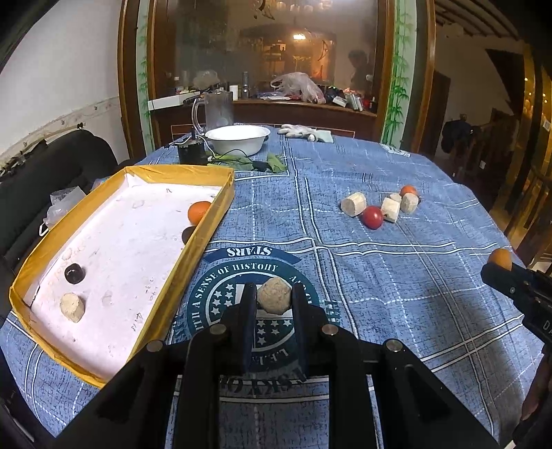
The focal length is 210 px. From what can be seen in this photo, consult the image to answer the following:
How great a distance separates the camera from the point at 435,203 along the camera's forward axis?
0.35m

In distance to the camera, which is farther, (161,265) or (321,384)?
(161,265)

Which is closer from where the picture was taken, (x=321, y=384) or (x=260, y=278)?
(x=321, y=384)

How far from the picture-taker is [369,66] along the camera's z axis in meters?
0.79

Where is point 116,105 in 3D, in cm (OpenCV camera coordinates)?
(-112.4, -91.9, 99.8)

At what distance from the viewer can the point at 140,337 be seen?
0.11 meters

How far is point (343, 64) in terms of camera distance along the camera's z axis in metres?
0.81

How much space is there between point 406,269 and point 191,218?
0.27 metres

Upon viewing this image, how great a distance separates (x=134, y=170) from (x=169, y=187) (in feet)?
0.29

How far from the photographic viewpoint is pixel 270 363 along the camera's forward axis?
142mm

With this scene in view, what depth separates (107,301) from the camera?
0.16 metres

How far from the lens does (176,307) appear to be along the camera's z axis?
164 mm

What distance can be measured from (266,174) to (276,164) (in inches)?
3.14

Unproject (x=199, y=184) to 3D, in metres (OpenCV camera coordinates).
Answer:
(-0.123, -0.081, 0.332)

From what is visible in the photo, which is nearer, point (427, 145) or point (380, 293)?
point (380, 293)

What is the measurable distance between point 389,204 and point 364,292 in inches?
6.21

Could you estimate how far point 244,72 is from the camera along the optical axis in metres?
0.88

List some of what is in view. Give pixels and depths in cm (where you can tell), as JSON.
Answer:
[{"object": "dark fruit", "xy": [75, 273]}, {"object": "blue tablecloth", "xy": [397, 287], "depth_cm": 19.8}, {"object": "orange fruit", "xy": [198, 211]}]
